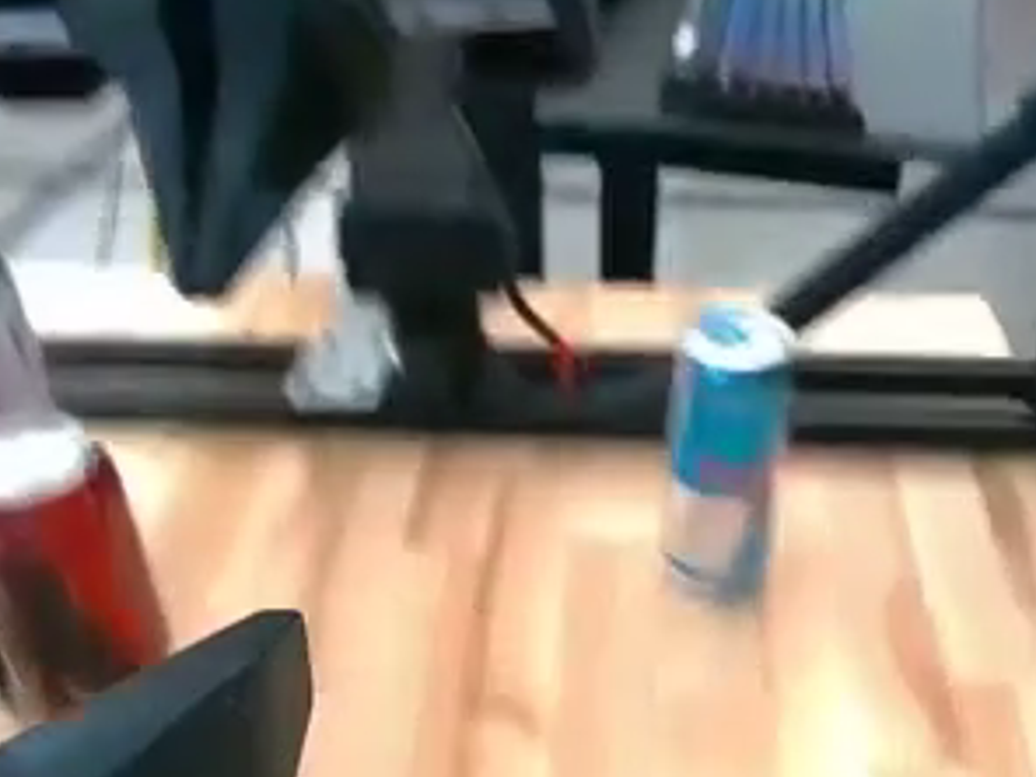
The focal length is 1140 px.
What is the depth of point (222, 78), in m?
0.283
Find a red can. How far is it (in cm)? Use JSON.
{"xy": [40, 502], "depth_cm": 42.7}
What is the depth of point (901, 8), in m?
1.082
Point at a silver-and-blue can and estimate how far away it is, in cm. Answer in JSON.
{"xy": [722, 418], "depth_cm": 49.3}
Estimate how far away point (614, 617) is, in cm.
54.4
